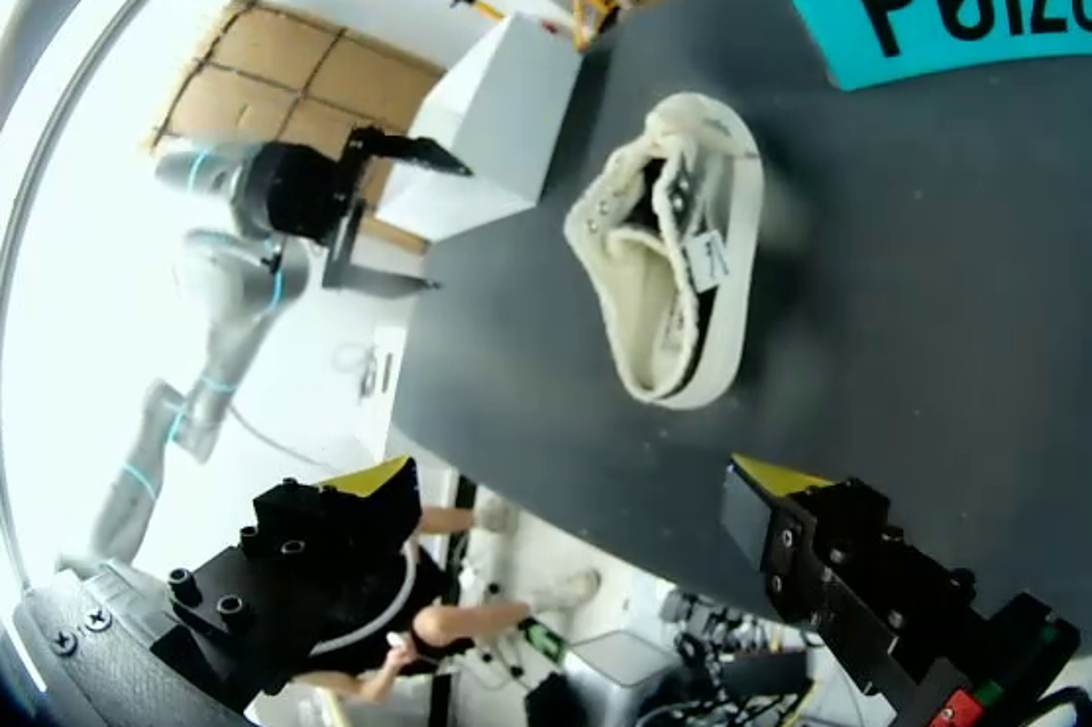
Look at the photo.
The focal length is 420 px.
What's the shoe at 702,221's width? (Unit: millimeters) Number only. 131
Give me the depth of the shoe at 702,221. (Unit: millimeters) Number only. 256
